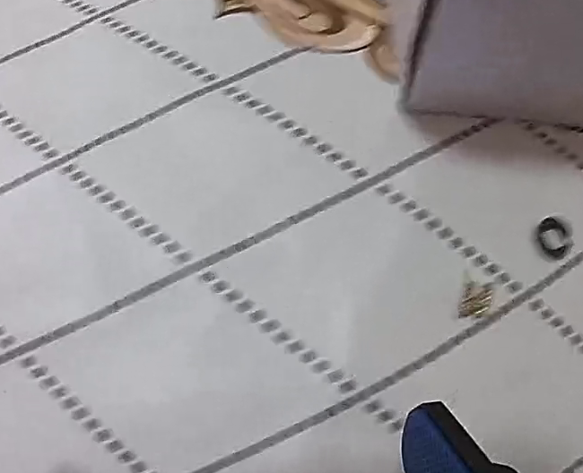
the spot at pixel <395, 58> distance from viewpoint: 20 cm
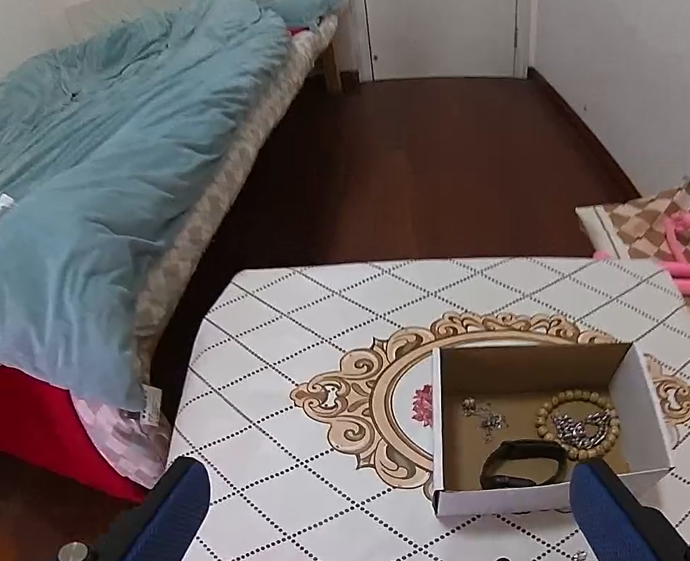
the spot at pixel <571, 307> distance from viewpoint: 44 cm
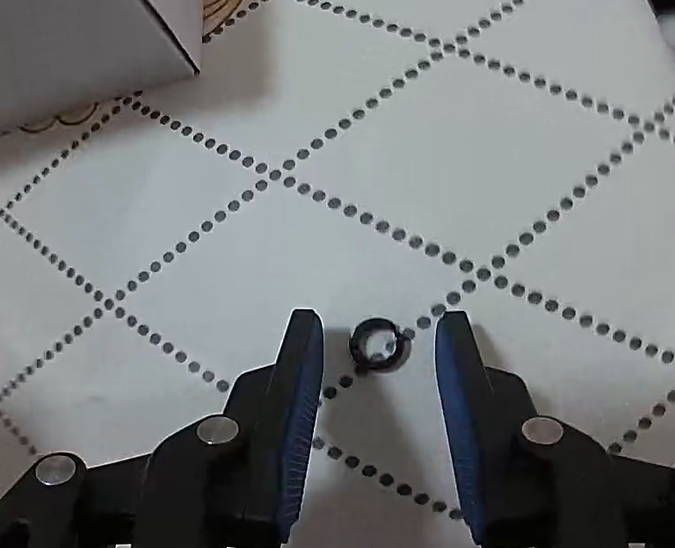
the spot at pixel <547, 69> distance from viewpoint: 14 cm
